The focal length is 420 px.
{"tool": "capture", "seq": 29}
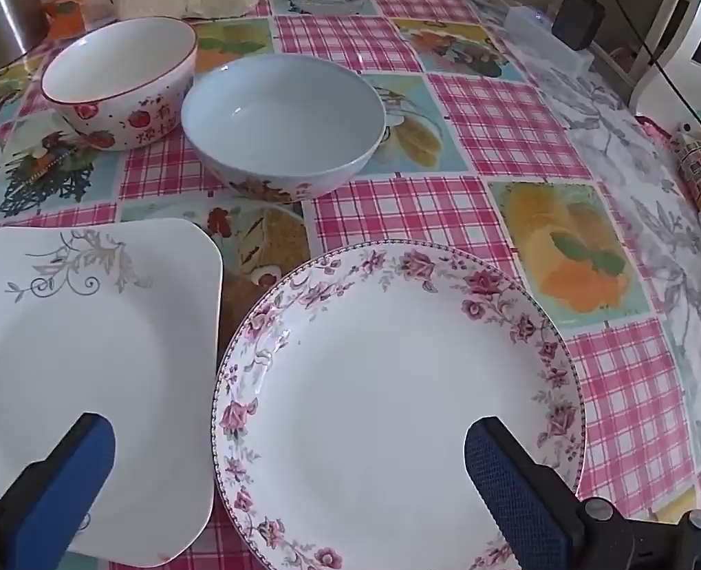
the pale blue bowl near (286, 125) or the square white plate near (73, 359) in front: the square white plate
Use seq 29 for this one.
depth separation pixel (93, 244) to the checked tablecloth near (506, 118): 13.2 cm
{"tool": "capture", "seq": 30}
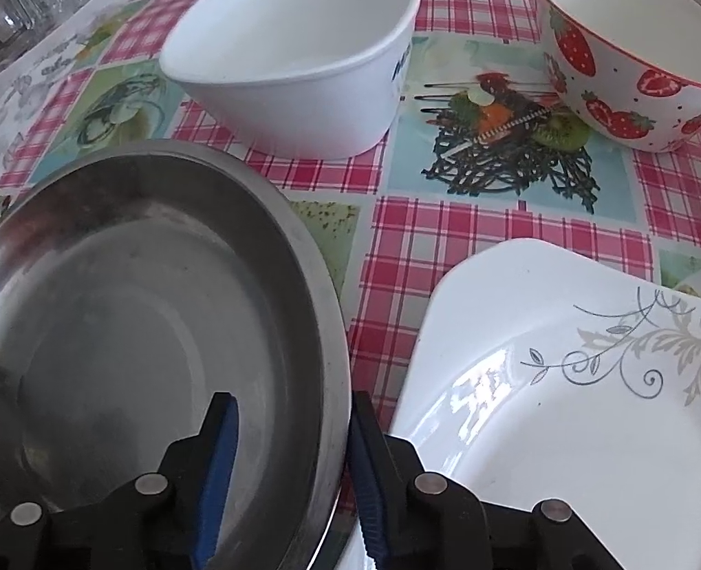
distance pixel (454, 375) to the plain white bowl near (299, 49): 19.4 cm
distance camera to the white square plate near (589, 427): 12.1 cm
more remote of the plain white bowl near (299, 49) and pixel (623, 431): the plain white bowl near (299, 49)
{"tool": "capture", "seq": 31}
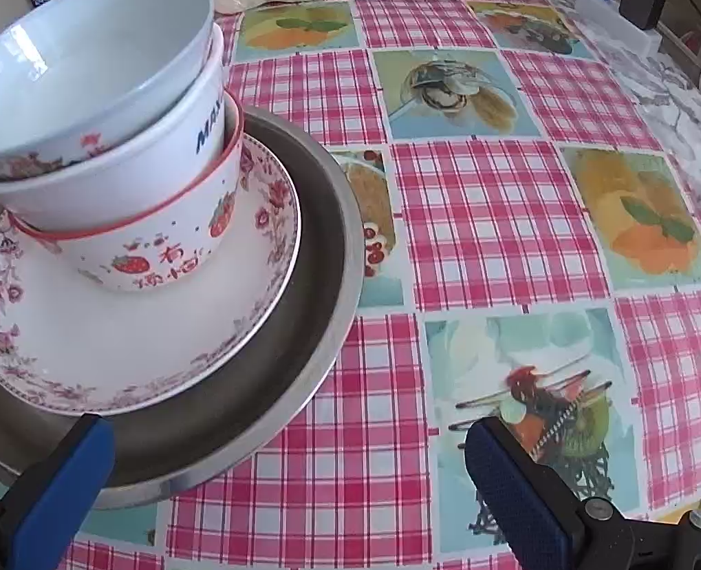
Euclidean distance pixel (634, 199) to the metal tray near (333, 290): 23.9 cm
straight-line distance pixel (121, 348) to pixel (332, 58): 28.9 cm
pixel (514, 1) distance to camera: 39.1 cm
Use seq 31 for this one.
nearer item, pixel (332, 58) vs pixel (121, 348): pixel (121, 348)
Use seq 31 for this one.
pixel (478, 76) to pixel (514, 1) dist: 20.3 cm
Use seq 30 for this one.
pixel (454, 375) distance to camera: 12.0 cm
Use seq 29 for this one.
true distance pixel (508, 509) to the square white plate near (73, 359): 20.5 cm
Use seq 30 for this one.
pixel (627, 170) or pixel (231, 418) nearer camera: pixel (231, 418)
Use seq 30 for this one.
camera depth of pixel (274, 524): 11.8 cm
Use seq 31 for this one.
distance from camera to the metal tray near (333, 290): 16.7 cm
